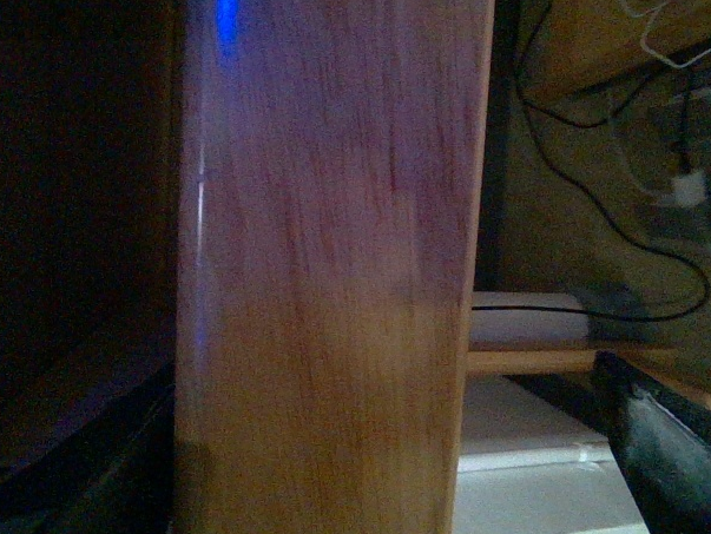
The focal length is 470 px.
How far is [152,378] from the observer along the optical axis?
8.4 centimetres

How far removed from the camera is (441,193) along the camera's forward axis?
74 mm

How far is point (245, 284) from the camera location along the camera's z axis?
7.0 cm

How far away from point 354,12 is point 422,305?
0.150 ft

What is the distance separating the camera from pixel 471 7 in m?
0.07

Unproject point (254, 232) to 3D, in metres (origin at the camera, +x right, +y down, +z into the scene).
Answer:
(-0.015, -0.005, 0.070)

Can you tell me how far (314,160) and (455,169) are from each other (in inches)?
0.88

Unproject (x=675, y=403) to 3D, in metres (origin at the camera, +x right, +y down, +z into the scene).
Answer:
(0.055, 0.024, 0.080)

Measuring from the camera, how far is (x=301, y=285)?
7.2cm

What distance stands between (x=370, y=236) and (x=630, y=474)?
6.8 cm

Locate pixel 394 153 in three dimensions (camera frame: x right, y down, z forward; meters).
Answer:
(0.006, -0.017, 0.072)

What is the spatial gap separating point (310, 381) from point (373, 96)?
0.04 meters

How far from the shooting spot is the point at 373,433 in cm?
7.6

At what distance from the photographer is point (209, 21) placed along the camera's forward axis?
0.219 feet

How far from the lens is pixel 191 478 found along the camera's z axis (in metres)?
0.07

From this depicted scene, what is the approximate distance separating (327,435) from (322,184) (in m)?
0.04

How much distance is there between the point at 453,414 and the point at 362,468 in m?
0.02

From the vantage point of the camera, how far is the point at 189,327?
70 millimetres
